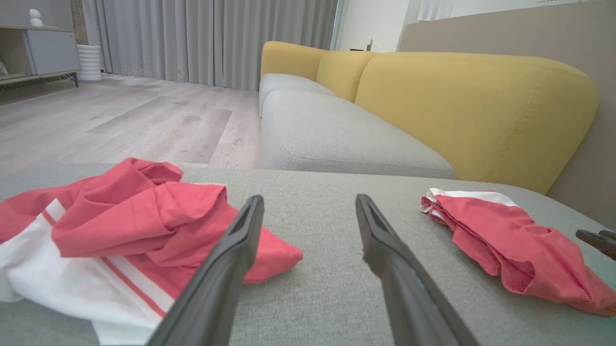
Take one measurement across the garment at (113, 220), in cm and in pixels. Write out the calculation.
Physical size ≈ 13.2 cm
Opposite edges: (72, 315), (139, 160)
Apparent size = sqrt((139 - 72)^2 + (315 - 160)^2) = 169 px
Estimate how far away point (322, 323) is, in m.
0.172
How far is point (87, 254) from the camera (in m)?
0.150
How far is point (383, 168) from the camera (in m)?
0.650
